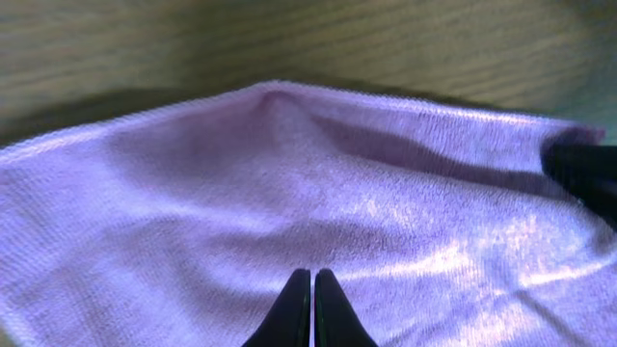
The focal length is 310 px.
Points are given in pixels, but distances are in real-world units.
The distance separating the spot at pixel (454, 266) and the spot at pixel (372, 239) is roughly 0.050 metres.
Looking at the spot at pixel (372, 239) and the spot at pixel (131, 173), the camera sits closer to the spot at pixel (131, 173).
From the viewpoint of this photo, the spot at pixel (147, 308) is 0.139 metres away.
